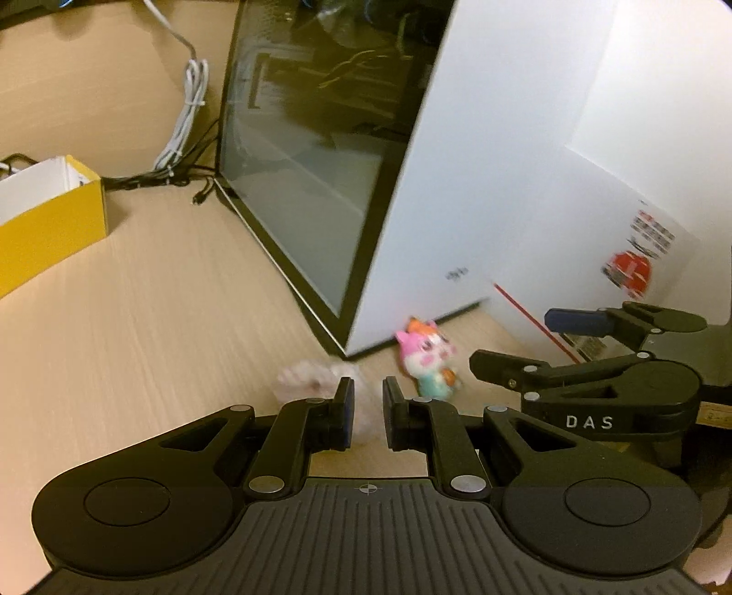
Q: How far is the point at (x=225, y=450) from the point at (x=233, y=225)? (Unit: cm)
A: about 34.3 centimeters
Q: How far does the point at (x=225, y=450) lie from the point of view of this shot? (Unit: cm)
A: about 6.8 centimeters
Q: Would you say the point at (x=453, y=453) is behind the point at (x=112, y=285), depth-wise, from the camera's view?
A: no
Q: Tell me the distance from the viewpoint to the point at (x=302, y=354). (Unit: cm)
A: about 25.0 centimeters
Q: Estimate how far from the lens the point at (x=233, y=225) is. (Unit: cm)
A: about 36.6 centimeters
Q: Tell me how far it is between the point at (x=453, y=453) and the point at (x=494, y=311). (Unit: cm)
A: about 29.6 centimeters
